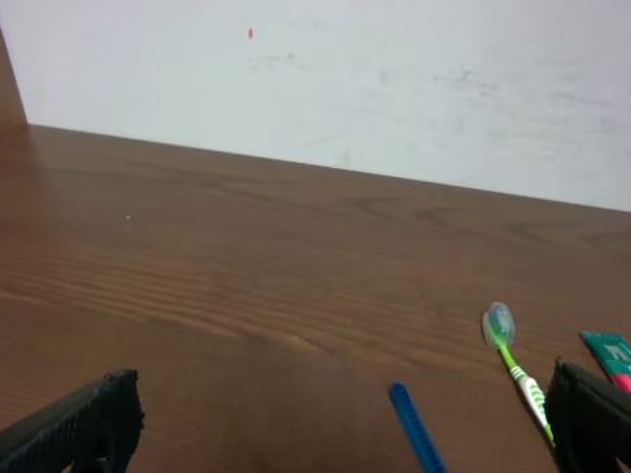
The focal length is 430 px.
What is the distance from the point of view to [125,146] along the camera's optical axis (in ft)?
2.08

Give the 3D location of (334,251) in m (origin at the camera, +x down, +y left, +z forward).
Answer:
(0.016, -0.020, 0.441)

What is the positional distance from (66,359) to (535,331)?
1.207ft

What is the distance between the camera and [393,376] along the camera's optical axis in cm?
30.9

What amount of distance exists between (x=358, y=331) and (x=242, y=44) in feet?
1.35

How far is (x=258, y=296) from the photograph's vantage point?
37.4cm

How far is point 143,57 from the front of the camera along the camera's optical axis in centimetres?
59.1

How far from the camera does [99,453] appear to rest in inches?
3.39

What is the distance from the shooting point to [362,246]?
1.490 ft

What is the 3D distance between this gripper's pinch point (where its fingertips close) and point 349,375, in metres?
0.22

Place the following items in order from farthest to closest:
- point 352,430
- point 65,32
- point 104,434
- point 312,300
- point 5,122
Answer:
point 5,122 → point 65,32 → point 312,300 → point 352,430 → point 104,434

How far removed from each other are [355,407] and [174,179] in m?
0.39

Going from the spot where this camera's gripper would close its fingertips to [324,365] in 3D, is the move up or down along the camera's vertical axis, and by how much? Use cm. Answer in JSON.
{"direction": "down", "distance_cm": 6.1}

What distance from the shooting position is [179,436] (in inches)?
10.25

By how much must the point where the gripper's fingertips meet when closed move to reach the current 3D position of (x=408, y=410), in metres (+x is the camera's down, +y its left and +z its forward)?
(0.081, -0.058, 0.183)

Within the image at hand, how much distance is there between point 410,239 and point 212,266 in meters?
0.21

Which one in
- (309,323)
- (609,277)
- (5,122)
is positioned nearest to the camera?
(309,323)

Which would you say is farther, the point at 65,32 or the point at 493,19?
the point at 65,32

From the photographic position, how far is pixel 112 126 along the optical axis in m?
0.65

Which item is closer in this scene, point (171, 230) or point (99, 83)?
point (171, 230)

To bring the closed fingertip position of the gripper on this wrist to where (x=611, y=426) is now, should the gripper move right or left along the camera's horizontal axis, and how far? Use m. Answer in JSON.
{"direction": "right", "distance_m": 0.045}

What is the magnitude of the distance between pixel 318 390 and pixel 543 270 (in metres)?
0.29

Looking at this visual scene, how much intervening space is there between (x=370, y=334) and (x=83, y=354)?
21.2cm

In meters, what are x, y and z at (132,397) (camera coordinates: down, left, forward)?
(0.037, 0.042, 0.100)

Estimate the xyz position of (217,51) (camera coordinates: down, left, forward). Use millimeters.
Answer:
(-244, 129, 570)

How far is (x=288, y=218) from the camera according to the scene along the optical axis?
19.36 inches

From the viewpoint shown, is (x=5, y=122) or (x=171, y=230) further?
(x=5, y=122)
